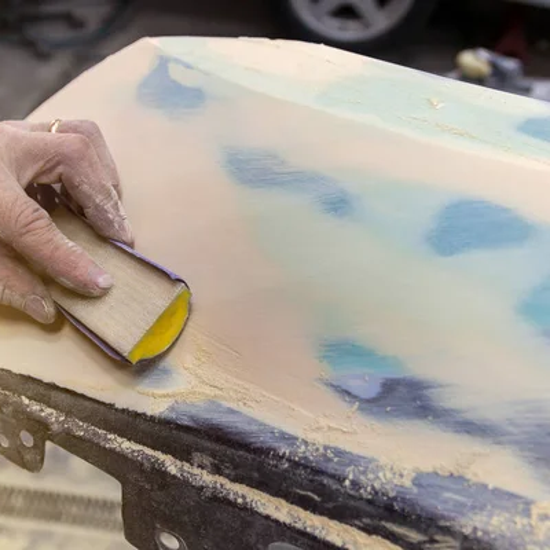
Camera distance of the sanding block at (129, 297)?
59.5 centimetres

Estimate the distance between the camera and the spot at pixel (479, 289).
57.7 centimetres

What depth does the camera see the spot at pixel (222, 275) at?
61.2 centimetres

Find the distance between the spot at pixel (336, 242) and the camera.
61.3 centimetres

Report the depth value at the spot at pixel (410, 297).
57.9 centimetres

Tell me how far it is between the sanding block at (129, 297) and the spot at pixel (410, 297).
15.4 centimetres

